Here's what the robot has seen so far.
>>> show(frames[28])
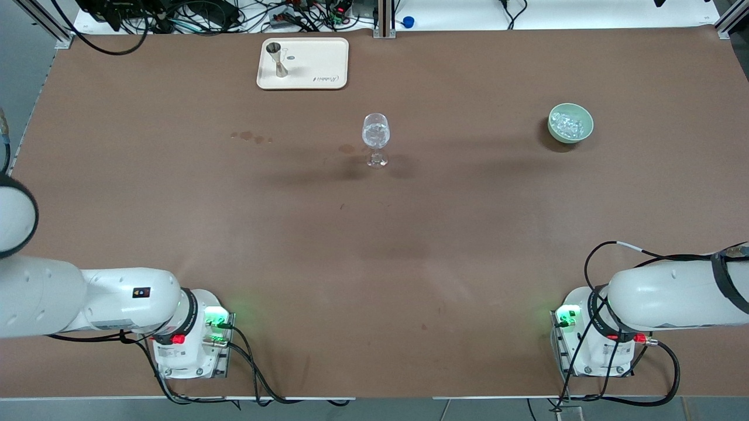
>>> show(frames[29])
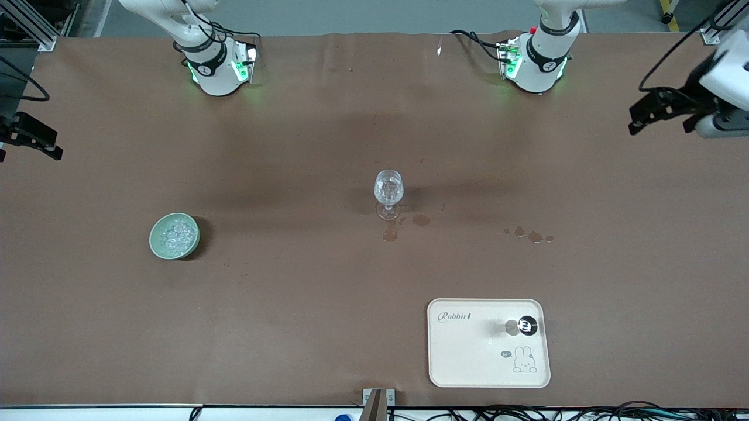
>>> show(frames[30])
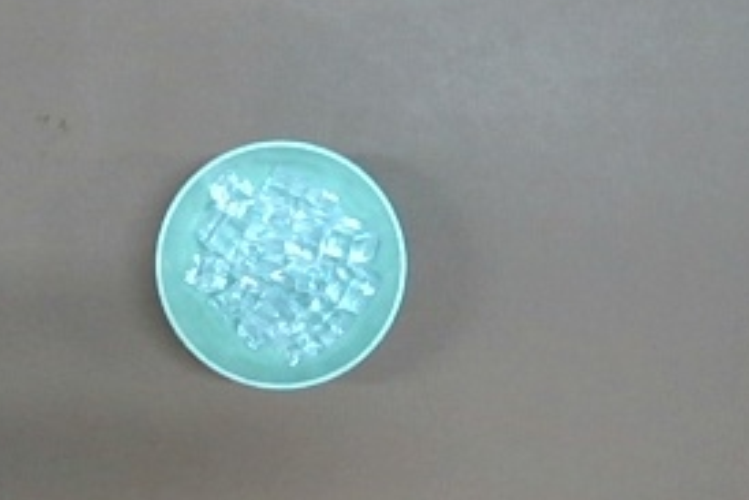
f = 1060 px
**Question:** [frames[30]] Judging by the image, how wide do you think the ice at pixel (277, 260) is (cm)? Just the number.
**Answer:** 11.3

